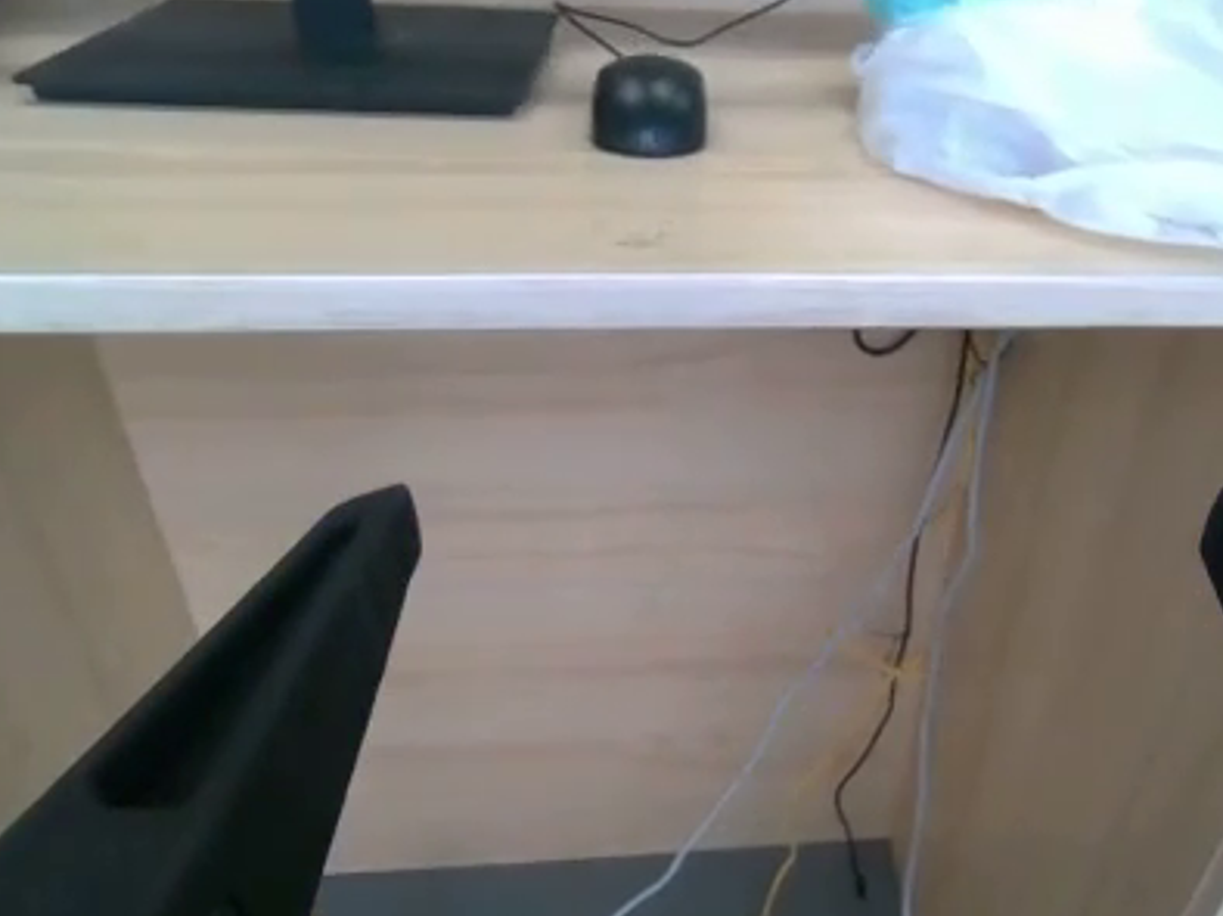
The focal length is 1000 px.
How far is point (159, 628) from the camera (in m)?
0.87
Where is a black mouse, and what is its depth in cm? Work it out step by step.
Location: (653, 116)
Endpoints: (594, 107), (706, 107)
Size in pixels = 706 - 594 = 112 px
Real size ~ 4.9 cm
Depth = focal length * real size / size in pixels = 1000 * 4.9 / 112 = 43.8 cm
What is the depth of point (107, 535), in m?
0.79
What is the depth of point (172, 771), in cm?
8.6
